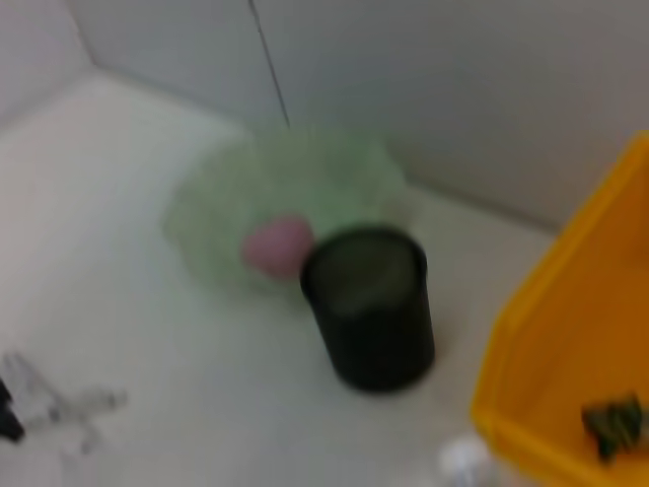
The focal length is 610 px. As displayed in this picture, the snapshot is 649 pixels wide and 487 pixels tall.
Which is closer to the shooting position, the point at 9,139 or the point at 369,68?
the point at 369,68

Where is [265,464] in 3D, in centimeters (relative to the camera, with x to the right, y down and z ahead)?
(-4.5, 15.1, 42.6)

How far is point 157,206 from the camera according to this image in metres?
0.644

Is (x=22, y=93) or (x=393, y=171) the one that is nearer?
(x=393, y=171)

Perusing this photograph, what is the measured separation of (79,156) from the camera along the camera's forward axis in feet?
2.417

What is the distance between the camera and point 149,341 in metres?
0.520

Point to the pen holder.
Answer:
(370, 304)

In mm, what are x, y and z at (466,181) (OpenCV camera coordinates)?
(122, -57, 553)

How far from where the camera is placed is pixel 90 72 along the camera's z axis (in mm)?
882

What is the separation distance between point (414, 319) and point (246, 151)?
287 mm

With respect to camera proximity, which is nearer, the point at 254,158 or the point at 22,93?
the point at 254,158

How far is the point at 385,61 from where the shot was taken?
1.676 feet

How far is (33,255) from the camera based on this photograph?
0.626 meters

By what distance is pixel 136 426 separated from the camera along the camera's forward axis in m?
0.465

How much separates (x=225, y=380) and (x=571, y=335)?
0.257 meters

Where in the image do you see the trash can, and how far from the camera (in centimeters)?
(568,356), 43.3 centimeters

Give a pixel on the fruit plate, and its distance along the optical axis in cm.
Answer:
[204, 217], 57.4 cm

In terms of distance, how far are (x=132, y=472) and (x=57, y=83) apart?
0.631m

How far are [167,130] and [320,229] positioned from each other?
0.928 ft

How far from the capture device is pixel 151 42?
0.746 meters
